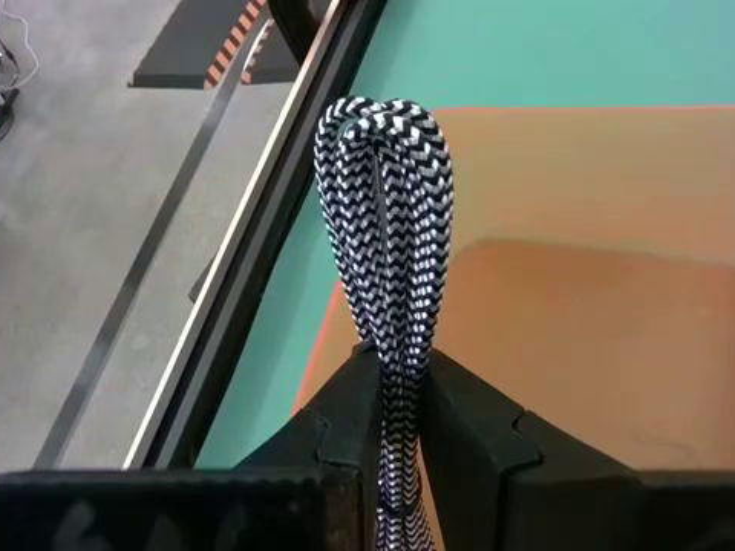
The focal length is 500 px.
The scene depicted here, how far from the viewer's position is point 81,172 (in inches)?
72.43

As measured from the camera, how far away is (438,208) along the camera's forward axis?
8.7 cm

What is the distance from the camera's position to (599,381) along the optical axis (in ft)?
0.55

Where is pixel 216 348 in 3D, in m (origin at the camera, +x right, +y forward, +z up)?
(-0.065, 0.210, -0.031)

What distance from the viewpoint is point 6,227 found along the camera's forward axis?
1.87 meters

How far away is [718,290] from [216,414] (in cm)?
19.5

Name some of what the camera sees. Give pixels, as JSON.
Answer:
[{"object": "black-and-white braided USB-C cable", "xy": [388, 199]}]

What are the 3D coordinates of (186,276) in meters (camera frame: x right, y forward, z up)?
(-0.532, 1.436, -0.002)

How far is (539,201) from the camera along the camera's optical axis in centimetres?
17.8

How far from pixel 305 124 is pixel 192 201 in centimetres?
141.3

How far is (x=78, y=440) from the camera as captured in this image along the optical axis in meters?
1.33

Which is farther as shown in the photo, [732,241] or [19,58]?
[19,58]

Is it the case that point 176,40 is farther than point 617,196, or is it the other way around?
point 176,40

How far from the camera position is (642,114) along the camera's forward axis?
0.432 feet

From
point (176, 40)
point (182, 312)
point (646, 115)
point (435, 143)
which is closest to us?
point (435, 143)

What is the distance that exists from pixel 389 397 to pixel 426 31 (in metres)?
0.23

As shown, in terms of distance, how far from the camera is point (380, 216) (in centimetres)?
9.1

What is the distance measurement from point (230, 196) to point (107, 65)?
112.4cm
